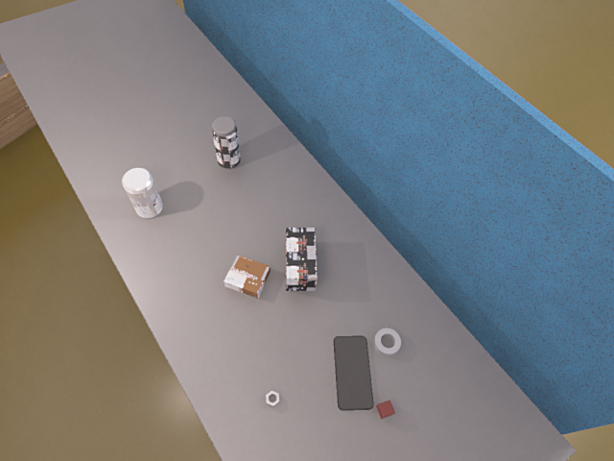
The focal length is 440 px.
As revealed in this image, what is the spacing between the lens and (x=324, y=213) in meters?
1.14

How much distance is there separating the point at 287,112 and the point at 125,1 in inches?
27.59

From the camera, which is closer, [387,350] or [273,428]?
[273,428]

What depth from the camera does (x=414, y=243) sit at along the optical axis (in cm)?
120.3

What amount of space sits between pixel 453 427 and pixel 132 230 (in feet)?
2.76

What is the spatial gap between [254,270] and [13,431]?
3.836 feet

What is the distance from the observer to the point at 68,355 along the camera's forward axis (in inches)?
64.94

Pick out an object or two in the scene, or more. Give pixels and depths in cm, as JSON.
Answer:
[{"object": "box", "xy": [247, 276], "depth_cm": 100.5}, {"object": "can", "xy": [142, 192], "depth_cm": 101.1}, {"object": "block", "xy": [385, 409], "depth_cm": 87.8}]

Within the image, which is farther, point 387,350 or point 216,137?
point 216,137

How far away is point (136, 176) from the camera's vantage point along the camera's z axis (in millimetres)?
1016

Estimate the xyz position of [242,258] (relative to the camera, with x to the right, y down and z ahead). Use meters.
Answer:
(-0.150, 0.065, 1.027)

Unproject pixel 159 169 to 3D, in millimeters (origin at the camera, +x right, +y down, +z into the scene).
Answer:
(-391, -162, 1181)

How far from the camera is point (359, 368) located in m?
0.93

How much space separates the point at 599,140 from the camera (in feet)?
7.80

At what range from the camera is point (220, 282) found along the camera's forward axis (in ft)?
3.36

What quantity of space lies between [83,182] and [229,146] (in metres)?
0.39

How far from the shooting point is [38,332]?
168.7 cm

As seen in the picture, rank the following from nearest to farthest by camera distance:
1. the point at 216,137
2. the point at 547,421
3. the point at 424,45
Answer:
the point at 424,45 < the point at 547,421 < the point at 216,137
